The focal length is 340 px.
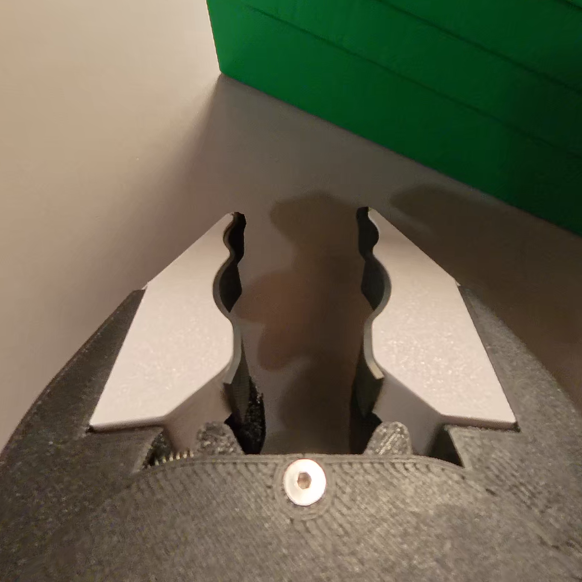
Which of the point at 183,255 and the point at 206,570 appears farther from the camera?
the point at 183,255

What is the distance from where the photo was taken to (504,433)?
0.063 metres

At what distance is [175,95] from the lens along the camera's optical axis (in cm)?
18.0

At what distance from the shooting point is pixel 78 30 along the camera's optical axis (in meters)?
0.182

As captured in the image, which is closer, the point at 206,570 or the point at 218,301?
the point at 206,570

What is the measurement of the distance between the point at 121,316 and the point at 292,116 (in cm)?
15.2

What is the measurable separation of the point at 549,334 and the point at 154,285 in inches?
7.34

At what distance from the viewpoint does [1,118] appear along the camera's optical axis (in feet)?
0.537

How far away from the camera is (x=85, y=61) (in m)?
0.178

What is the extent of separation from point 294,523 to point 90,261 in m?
0.143

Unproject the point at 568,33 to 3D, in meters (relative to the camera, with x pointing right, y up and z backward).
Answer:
(0.087, 0.081, -0.096)

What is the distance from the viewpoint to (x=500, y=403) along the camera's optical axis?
6.6cm

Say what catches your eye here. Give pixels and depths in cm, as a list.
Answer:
- stacked green bins (448, 26): 10.8 cm

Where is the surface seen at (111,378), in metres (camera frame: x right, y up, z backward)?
(-0.036, -0.017, -0.074)

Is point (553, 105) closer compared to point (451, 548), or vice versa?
point (451, 548)

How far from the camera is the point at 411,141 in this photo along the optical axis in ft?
0.561

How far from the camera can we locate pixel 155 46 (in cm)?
18.6

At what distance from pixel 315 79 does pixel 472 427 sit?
0.528 ft
